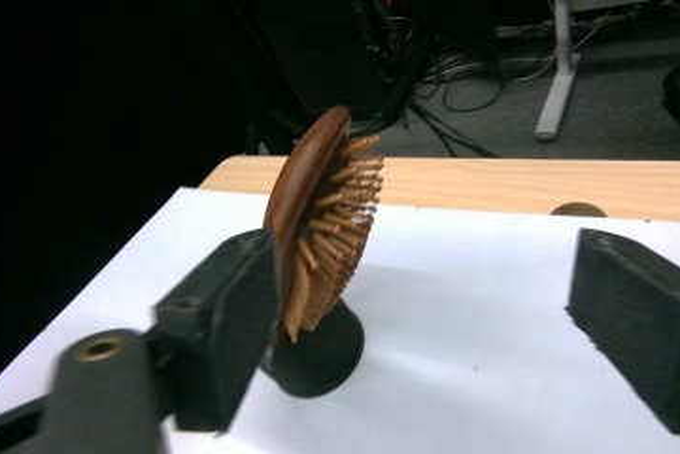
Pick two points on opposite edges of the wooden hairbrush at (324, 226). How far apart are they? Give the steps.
Actual size ≈ 4.4 cm
Edges: (266, 207), (365, 240)
Size in the image = √((365 - 266)² + (240 - 207)²) = 104 px
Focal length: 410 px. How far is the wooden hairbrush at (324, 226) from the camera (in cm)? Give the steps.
Depth = focal length × actual size / size in the image = 410 × 4.4 / 104 = 17.3 cm
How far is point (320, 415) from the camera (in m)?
0.303
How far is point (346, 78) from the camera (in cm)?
162.3
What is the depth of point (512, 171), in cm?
43.6
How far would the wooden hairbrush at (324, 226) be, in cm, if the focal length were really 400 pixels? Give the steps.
Depth = focal length × actual size / size in the image = 400 × 4.4 / 104 = 16.9 cm
